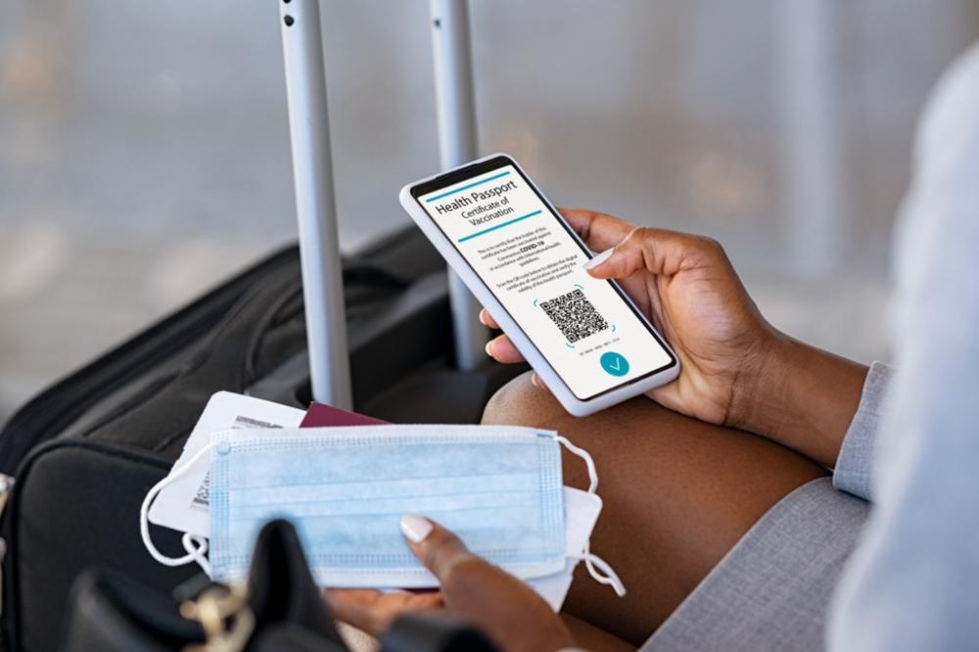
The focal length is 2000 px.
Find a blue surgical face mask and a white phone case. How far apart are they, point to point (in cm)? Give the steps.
Blue surgical face mask: at (387, 489), depth ~ 89.8 cm
White phone case: at (512, 325), depth ~ 98.0 cm
Offset in the image plane ~ 9.3 cm
Depth offset = 98.0 - 89.8 = 8.2 cm
Straight-line distance = sqrt(offset in the image plane**2 + depth offset**2) = sqrt(9.3**2 + 8.2**2) = 12.4 cm
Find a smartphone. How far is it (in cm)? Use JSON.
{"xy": [540, 283], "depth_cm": 99.7}
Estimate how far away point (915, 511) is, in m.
0.667
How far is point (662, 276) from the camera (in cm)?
99.0
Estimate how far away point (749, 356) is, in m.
0.969
